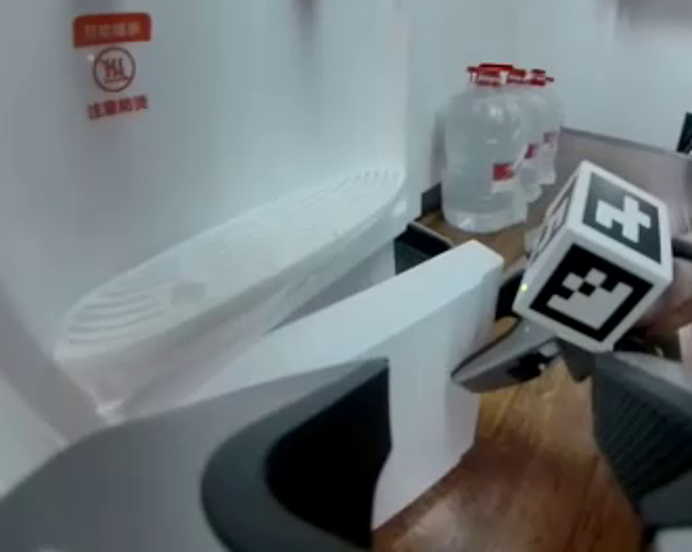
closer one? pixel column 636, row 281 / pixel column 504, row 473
pixel column 636, row 281
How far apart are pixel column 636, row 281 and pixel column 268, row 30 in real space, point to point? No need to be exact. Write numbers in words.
twenty-four centimetres
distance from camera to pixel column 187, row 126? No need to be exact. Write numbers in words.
fifteen centimetres
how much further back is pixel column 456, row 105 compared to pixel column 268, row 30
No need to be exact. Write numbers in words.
sixty-two centimetres
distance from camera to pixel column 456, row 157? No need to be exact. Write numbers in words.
eighty-four centimetres
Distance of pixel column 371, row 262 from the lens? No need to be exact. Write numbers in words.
thirty-three centimetres
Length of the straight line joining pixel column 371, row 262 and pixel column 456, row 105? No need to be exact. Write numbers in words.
seventy centimetres
